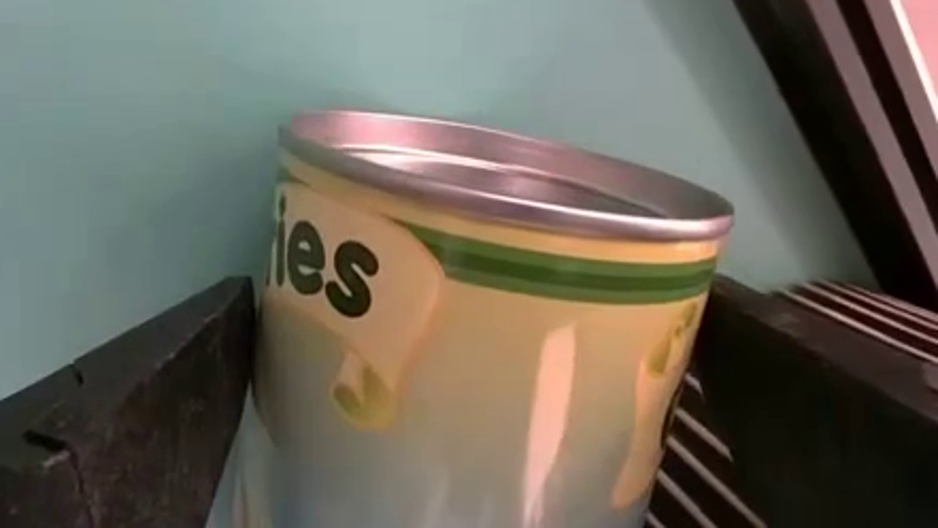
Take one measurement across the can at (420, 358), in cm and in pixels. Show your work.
Actual size ≈ 5.5 cm
Endpoints: (261, 340), (677, 387)
Size in the image = √((677 − 261)² + (387 − 340)²) = 419 px
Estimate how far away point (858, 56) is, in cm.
15.4
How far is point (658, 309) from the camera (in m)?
0.081
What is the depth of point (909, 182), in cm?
17.0
